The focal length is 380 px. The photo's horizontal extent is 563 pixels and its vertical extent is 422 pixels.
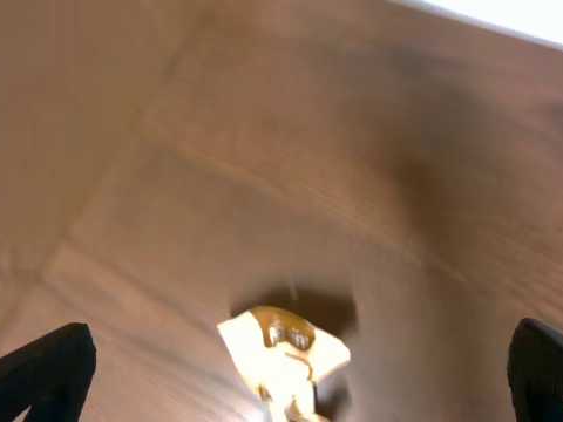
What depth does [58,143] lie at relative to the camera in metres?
0.534

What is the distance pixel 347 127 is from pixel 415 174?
111mm

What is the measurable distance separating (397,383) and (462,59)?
1.434 feet

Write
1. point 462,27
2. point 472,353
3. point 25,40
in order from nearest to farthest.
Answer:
point 472,353 < point 25,40 < point 462,27

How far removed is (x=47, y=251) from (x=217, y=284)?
0.847 feet

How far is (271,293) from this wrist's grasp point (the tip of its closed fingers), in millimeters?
390

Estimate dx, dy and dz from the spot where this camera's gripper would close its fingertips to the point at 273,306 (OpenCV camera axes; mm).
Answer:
(-7, 85, 379)

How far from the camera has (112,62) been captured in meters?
0.540

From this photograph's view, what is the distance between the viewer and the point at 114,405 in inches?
18.32

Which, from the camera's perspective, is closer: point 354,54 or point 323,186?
point 323,186

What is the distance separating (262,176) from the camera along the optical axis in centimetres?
52.3

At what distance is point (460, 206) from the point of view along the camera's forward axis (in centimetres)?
47.9

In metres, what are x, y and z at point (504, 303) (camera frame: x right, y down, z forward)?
(0.258, 0.107, 0.443)

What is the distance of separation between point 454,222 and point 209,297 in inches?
12.67

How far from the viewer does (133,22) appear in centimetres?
54.1

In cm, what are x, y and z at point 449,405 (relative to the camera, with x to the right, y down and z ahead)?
(18.6, 21.5, 42.2)

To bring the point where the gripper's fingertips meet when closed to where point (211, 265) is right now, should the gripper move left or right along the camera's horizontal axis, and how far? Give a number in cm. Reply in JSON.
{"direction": "left", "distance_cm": 8.9}

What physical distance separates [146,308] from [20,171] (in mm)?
262

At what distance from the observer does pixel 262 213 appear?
508 millimetres

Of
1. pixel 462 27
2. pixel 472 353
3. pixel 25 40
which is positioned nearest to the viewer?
pixel 472 353

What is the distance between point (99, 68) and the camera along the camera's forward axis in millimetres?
533

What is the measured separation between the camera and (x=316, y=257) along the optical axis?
0.484 m

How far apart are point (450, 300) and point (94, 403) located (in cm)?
45.6

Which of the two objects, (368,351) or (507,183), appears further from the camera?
(507,183)

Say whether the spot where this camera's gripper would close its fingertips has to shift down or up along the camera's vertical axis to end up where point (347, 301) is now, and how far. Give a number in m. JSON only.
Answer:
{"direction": "down", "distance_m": 0.077}

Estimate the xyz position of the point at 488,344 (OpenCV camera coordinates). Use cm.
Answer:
(23.4, 15.1, 43.3)
